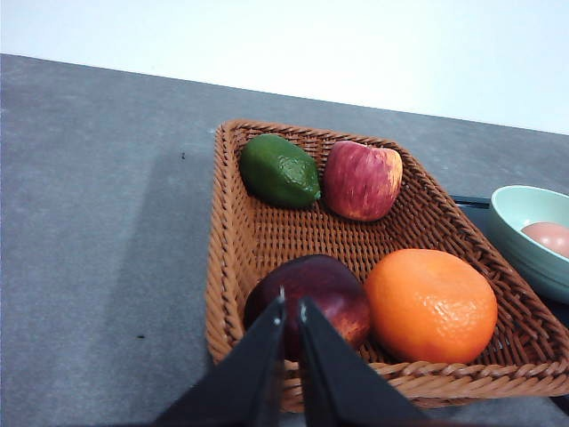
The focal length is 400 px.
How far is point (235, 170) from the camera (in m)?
0.340
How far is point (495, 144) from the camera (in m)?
0.710
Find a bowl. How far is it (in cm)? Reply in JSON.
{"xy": [524, 247], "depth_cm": 31.8}
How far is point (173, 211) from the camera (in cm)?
35.9
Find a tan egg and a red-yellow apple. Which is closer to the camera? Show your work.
Tan egg: at (548, 238), depth ≈ 38.8 cm
Red-yellow apple: at (363, 179), depth ≈ 34.0 cm
Depths: 34.0 < 38.8
Answer: red-yellow apple
